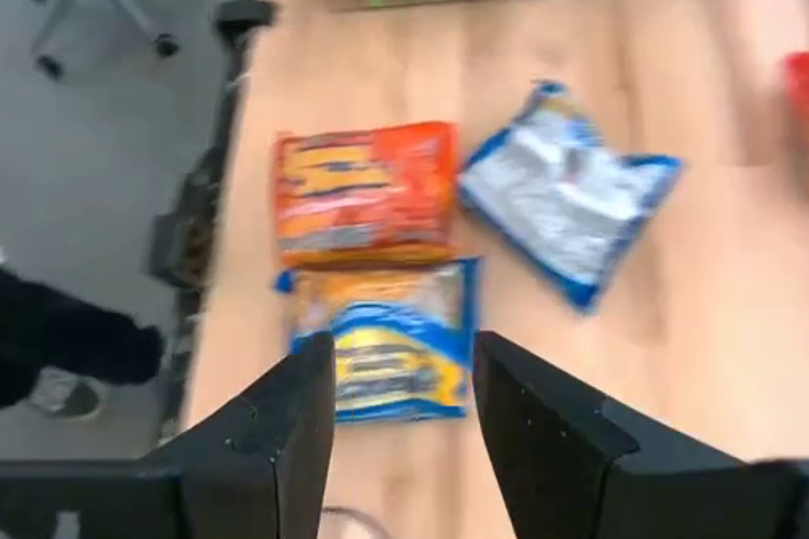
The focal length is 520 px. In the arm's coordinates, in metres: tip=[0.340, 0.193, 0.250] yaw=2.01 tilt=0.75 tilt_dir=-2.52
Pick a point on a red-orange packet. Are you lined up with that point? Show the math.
Red-orange packet: pixel (365, 188)
Spot straight below the gripper: (438, 431)
Offset right in the image ~ -0.044 m
Offset up in the image ~ 0.165 m
Image right, in the arm's axes = (cos(yaw), sin(yaw)) = (cos(2.01), sin(2.01)) = (-0.425, 0.905)
Image up, in the arm's axes = (-sin(yaw), cos(yaw)) = (-0.905, -0.425)
Move = offset right * image right + offset up * image up = -0.044 * (-0.425, 0.905) + 0.165 * (-0.905, -0.425) = (-0.131, -0.110) m
Goal = tip + move = (0.340, 0.193) + (-0.131, -0.110) = (0.209, 0.083) m
Length of the move = sqrt((-0.131)**2 + (-0.110)**2) = 0.171 m
Lined up (within 0.02 m)? 0.171 >= 0.02, so no
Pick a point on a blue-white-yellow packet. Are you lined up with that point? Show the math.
Blue-white-yellow packet: pixel (382, 342)
Spot straight below the gripper: (438, 431)
Offset right in the image ~ -0.031 m
Offset up in the image ~ 0.051 m
Image right, in the arm's axes = (cos(yaw), sin(yaw)) = (cos(2.01), sin(2.01)) = (-0.425, 0.905)
Image up, in the arm's axes = (-sin(yaw), cos(yaw)) = (-0.905, -0.425)
Move = offset right * image right + offset up * image up = -0.031 * (-0.425, 0.905) + 0.051 * (-0.905, -0.425) = (-0.033, -0.050) m
Goal = tip + move = (0.340, 0.193) + (-0.033, -0.050) = (0.307, 0.143) m
Length of the move = sqrt((-0.033)**2 + (-0.050)**2) = 0.060 m
Lined up (within 0.02 m)? 0.060 >= 0.02, so no
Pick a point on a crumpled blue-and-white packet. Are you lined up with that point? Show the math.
Crumpled blue-and-white packet: pixel (567, 188)
Spot straight below the gripper: (438, 431)
Offset right in the image ~ 0.097 m
Offset up in the image ~ 0.157 m
Image right, in the arm's axes = (cos(yaw), sin(yaw)) = (cos(2.01), sin(2.01)) = (-0.425, 0.905)
Image up, in the arm's axes = (-sin(yaw), cos(yaw)) = (-0.905, -0.425)
Move = offset right * image right + offset up * image up = 0.097 * (-0.425, 0.905) + 0.157 * (-0.905, -0.425) = (-0.183, 0.021) m
Goal = tip + move = (0.340, 0.193) + (-0.183, 0.021) = (0.157, 0.214) m
Length of the move = sqrt((-0.183)**2 + 0.021**2) = 0.184 m
Lined up (within 0.02 m)? 0.184 >= 0.02, so no
